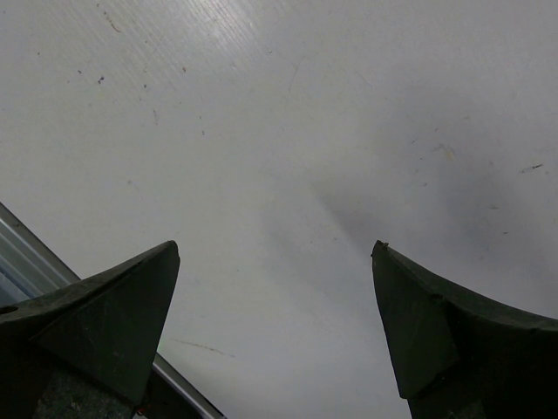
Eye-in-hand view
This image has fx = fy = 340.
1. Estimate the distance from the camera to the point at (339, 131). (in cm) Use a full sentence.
The distance from the camera to the point at (339, 131) is 20.6 cm.
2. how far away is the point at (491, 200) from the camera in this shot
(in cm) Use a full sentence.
The point at (491, 200) lies at roughly 20.4 cm from the camera.
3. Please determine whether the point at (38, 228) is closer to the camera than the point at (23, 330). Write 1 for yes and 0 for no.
0
